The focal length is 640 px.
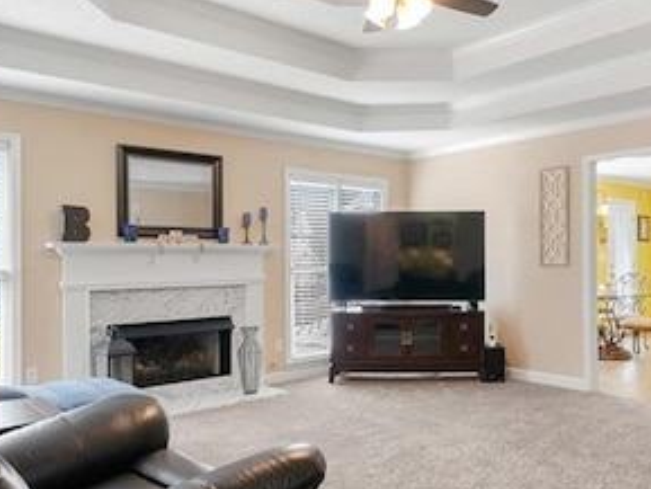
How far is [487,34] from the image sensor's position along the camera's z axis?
4479 mm

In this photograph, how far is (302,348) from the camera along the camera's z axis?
6494 mm

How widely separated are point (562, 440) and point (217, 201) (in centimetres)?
352

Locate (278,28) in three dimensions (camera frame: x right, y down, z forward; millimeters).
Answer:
(-303, -1482, 4492)

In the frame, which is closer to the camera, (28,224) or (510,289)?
(28,224)

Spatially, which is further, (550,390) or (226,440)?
(550,390)

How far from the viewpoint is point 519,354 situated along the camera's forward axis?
237 inches

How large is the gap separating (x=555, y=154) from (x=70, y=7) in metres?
4.08

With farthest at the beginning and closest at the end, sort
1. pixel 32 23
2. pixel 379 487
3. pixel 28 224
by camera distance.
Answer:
pixel 28 224
pixel 32 23
pixel 379 487

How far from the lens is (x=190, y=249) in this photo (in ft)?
18.2

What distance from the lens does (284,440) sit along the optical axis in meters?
4.19

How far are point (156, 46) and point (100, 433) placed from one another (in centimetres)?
281

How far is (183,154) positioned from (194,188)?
0.30 meters

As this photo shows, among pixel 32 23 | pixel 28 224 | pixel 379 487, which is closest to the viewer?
pixel 379 487

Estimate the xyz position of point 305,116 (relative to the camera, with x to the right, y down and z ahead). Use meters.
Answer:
(-0.15, -1.11, 5.62)

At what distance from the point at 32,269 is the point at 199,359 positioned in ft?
5.09

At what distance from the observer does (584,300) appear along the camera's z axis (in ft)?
18.1

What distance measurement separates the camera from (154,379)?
216 inches

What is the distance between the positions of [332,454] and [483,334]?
2.52 meters

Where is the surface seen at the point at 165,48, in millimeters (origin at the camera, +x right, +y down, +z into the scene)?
(-1020, -1276, 4357)

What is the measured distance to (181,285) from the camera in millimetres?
5531

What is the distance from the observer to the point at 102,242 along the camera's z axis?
5.21 m

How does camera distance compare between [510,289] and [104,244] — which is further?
[510,289]
